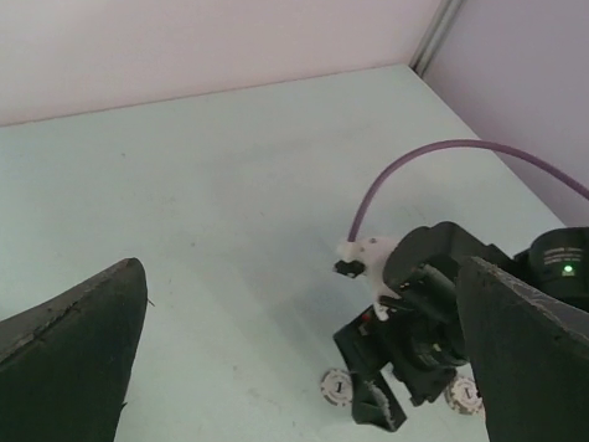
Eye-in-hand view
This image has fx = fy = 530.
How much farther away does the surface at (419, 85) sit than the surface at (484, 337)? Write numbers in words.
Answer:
Eight hundred eighty-three millimetres
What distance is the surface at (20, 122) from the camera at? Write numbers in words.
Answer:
Six hundred eighty-three millimetres
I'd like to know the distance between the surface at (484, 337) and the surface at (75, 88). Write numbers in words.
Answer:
Six hundred eighty-four millimetres
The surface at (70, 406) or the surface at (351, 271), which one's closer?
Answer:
The surface at (70, 406)
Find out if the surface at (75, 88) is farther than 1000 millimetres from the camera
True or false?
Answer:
False
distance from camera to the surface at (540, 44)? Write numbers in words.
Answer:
Eight hundred fifty-six millimetres
